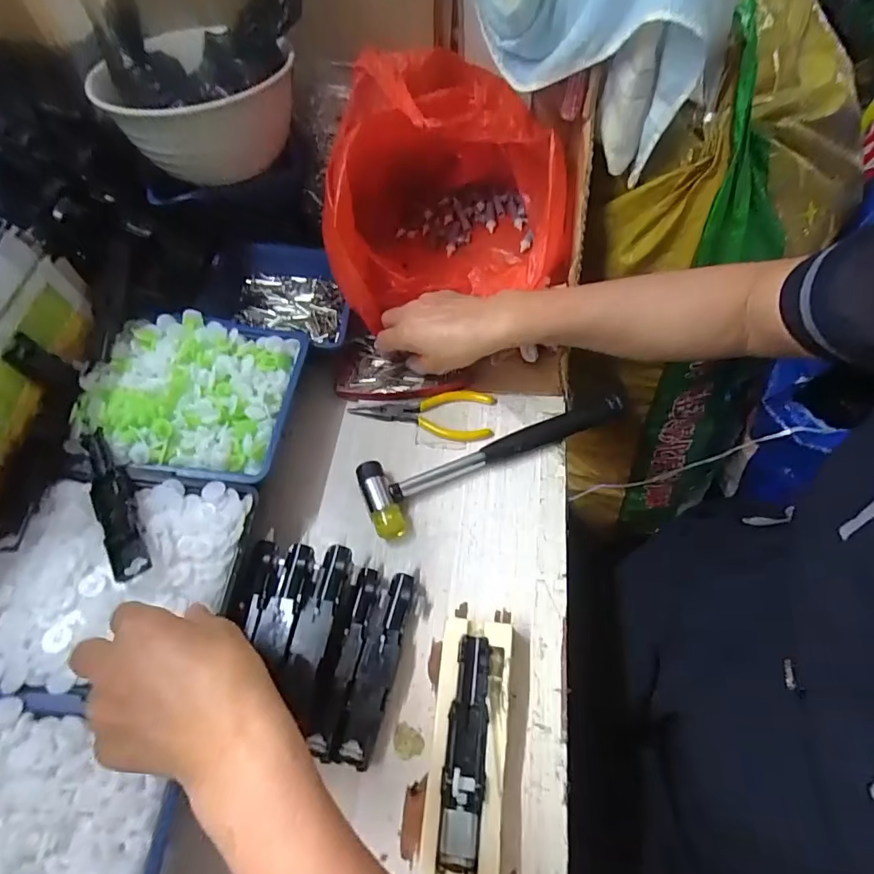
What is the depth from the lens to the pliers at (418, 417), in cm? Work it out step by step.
Edges: (349, 412), (496, 400)
Real size parallel to the image plane ≈ 13.2 cm
Size in pixels = √((496 − 349)² + (412 − 400)²) = 147 px
Focal length ≈ 500 px
Depth = focal length × real size ÷ size in pixels = 500 × 13.2 ÷ 147 = 44.9 cm
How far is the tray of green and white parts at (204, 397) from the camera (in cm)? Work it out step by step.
Edges: (83, 376), (286, 422)
Real size parallel to the image plane ≈ 16.6 cm
Size in pixels = √((286 − 83)² + (422 − 376)²) = 208 px
Depth = focal length × real size ÷ size in pixels = 500 × 16.6 ÷ 208 = 39.9 cm
